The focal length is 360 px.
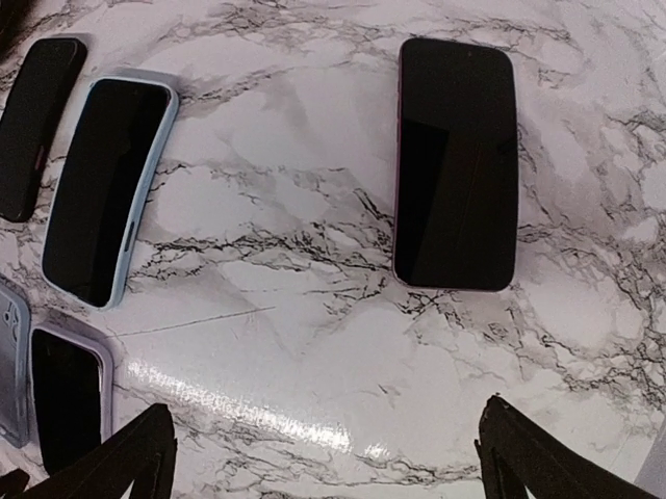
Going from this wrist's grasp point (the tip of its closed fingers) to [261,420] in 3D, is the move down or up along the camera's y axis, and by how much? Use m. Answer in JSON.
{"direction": "down", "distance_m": 0.054}

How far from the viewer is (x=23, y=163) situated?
0.665 ft

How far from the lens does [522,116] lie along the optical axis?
18.9 cm

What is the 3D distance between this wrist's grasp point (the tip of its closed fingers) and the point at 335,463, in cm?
13.3

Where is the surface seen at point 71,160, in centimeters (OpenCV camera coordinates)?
(-17.2, -5.9, 19.7)

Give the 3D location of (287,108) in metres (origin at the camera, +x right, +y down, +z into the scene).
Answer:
(-0.022, -0.081, 0.199)

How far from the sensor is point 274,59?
200 millimetres

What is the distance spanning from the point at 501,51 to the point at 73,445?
405 mm

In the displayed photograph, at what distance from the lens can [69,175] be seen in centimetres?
19.7

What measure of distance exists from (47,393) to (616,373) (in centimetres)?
41.4

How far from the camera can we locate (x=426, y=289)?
0.19 m

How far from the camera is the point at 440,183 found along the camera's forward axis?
0.18m

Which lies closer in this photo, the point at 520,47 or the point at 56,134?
the point at 520,47

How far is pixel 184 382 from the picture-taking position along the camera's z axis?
0.20 meters

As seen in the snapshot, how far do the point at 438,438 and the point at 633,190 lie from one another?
21.3cm

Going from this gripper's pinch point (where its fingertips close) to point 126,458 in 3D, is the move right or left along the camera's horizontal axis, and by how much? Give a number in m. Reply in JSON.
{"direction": "left", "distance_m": 0.048}

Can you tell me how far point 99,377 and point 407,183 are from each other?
22.8 cm

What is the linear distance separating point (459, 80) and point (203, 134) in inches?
6.12

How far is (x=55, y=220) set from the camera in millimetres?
198

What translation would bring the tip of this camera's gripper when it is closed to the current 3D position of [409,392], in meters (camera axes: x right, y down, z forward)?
(0.048, 0.033, 0.101)

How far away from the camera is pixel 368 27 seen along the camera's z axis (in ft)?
0.64

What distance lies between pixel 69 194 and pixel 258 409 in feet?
0.61

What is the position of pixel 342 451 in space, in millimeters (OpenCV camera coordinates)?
(11, 126, 197)

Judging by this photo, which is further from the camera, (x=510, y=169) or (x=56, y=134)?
(x=56, y=134)
